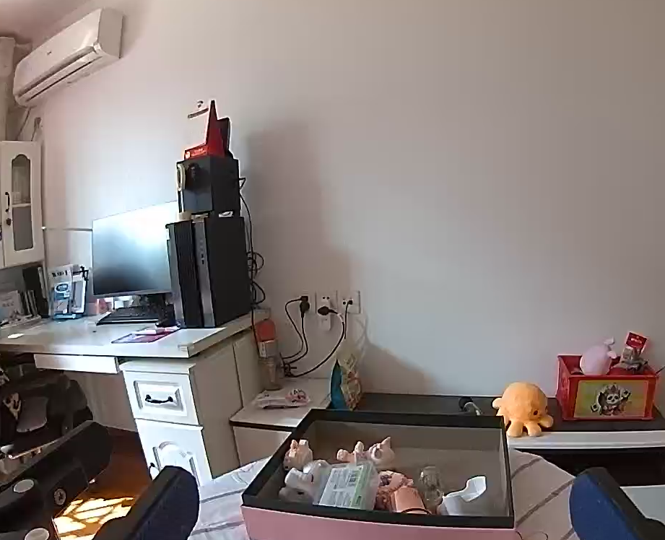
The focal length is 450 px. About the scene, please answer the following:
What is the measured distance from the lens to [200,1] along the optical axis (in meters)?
1.757

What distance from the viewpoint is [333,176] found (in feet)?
5.306

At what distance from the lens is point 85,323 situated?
1.857 metres

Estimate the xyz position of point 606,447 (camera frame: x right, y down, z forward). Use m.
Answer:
(0.781, 0.487, 1.022)

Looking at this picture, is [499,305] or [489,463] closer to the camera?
[489,463]

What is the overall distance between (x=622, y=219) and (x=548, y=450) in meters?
0.838

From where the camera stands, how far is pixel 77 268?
6.794 ft

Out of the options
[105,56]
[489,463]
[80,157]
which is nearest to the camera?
[489,463]

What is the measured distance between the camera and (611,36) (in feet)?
4.128

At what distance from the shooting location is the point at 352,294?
1.627 meters

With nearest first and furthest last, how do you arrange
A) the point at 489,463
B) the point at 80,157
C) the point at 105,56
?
the point at 489,463 < the point at 105,56 < the point at 80,157

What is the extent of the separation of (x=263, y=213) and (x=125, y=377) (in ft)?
2.602

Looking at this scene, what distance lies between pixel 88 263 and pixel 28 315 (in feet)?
1.801

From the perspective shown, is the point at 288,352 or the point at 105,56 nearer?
the point at 288,352

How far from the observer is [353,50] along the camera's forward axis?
5.129 feet

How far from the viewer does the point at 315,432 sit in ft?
2.018

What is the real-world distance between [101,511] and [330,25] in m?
2.157

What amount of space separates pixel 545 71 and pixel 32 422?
239.1cm

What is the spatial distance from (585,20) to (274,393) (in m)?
1.825

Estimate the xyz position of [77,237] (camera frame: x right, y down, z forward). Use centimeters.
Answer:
(-135.1, -22.4, 208.8)

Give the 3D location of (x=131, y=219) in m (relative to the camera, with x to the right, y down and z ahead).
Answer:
(-0.840, -0.237, 1.732)

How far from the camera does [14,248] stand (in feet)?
6.527

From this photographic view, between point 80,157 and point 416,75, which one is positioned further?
point 80,157
